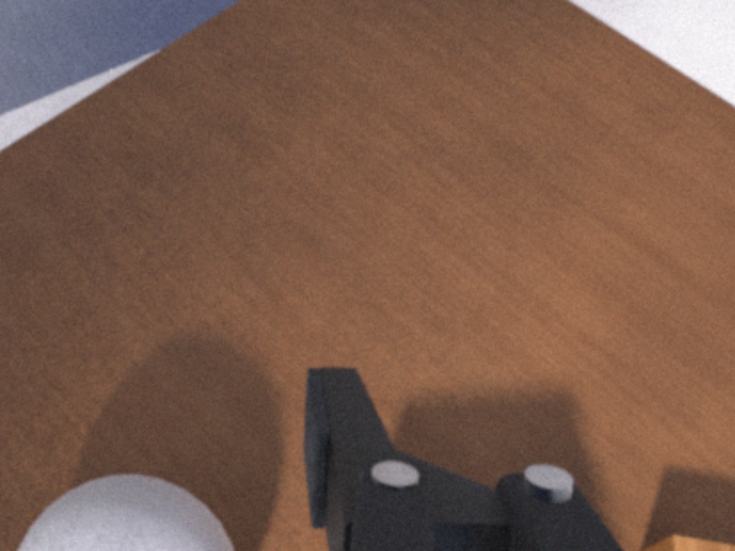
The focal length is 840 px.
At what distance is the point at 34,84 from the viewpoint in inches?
61.27

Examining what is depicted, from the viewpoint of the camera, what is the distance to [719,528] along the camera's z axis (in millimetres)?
314

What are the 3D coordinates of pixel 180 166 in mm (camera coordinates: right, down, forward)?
(-81, -48, 359)

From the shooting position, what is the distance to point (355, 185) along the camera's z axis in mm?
367

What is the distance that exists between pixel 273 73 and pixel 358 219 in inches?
3.50

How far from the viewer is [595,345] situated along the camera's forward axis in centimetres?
34.4

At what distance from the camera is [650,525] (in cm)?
31.0

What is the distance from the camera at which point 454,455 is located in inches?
12.26

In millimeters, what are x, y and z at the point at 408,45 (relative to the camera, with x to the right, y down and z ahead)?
(18, -111, 415)

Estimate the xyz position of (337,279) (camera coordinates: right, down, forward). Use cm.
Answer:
(-1.3, 0.2, 34.2)

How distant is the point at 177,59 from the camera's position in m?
0.390

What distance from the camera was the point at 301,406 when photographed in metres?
0.312

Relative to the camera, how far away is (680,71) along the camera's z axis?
0.430 meters
